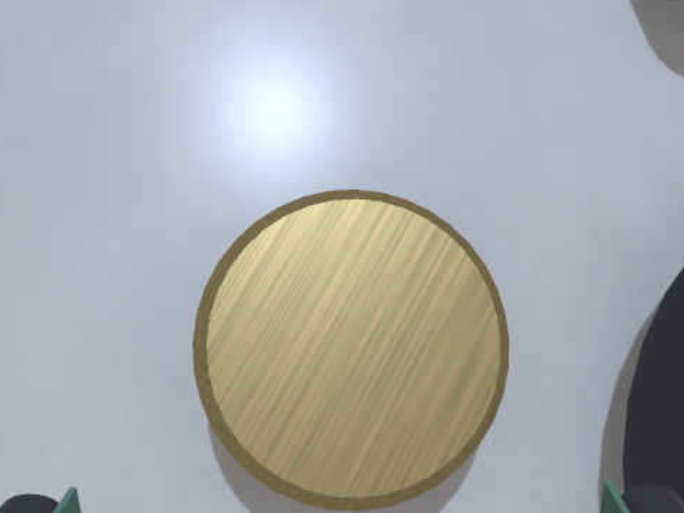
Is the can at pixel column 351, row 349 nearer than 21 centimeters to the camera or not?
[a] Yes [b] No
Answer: a
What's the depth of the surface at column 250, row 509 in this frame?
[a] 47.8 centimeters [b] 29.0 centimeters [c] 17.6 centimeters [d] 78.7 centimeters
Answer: c
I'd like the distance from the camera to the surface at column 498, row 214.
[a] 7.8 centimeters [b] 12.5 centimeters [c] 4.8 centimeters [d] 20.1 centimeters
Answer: d
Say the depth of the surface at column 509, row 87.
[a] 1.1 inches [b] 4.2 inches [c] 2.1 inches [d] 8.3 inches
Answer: d
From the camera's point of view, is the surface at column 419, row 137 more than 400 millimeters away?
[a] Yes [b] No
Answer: b
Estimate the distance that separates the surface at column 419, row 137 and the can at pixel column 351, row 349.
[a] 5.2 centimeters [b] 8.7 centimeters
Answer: b
